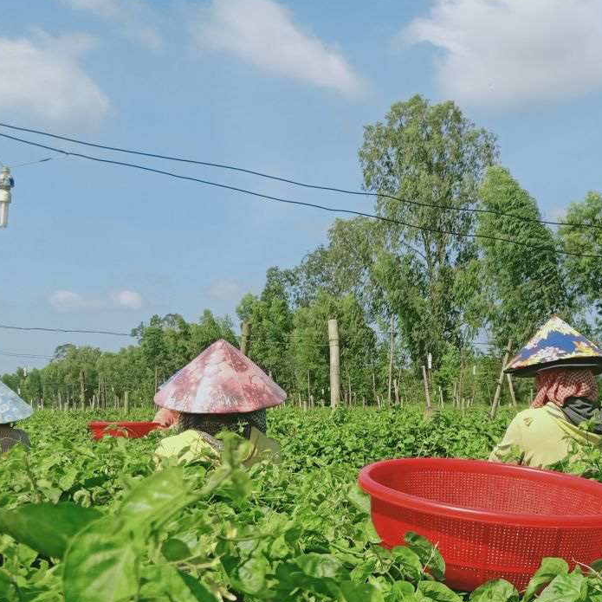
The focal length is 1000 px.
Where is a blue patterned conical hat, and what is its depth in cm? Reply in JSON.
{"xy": [559, 350], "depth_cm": 358.0}
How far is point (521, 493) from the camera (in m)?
2.081
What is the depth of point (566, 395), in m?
3.583
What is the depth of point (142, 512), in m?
0.713
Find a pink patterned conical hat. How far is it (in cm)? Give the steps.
Position in the image: (219, 385)
Opposite edges: (154, 393), (276, 382)
Size in the image = √((276 - 154)² + (393 - 382)²) = 122 px
Physical size ≈ 38.9 cm
Depth = focal length × physical size / size in the image = 1000 × 38.9 / 122 = 318.9 cm
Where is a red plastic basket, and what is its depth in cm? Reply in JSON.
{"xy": [495, 514], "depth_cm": 144.3}
